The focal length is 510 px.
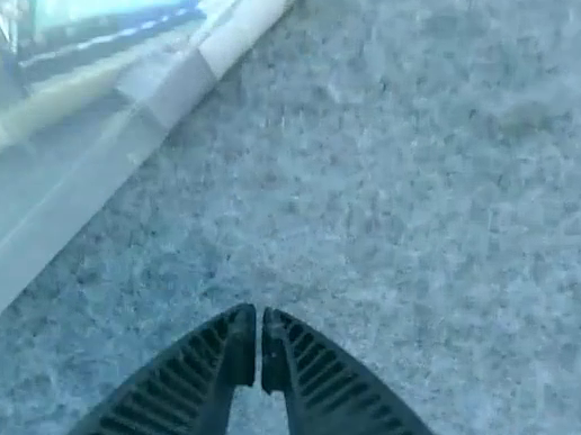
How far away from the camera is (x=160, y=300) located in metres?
0.15

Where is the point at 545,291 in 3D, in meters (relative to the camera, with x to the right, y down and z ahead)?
(0.076, 0.022, 0.150)

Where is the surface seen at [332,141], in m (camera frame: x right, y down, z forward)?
(0.014, -0.025, 0.169)

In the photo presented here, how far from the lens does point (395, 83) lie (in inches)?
6.87

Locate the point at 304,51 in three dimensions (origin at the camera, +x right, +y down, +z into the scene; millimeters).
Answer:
(5, -59, 180)

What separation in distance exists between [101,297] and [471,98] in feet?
0.45

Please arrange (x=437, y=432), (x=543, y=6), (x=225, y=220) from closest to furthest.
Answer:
1. (x=437, y=432)
2. (x=225, y=220)
3. (x=543, y=6)

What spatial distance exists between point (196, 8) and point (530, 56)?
4.68 inches

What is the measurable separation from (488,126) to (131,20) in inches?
5.14

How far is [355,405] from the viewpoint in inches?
3.64

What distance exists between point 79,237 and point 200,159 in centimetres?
4.6

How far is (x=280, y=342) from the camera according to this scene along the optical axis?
0.367ft

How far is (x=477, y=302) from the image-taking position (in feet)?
0.49

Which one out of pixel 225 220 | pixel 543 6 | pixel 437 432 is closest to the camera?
pixel 437 432

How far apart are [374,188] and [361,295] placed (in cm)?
3.5

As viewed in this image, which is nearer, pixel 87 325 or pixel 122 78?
pixel 87 325

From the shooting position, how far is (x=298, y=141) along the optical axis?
0.17 m

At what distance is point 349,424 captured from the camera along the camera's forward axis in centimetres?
8.7

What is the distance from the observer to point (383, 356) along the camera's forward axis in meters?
0.15

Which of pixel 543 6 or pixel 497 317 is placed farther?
pixel 543 6

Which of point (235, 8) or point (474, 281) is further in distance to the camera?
point (235, 8)

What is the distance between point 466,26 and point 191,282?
0.13 m

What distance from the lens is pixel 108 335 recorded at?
152 mm
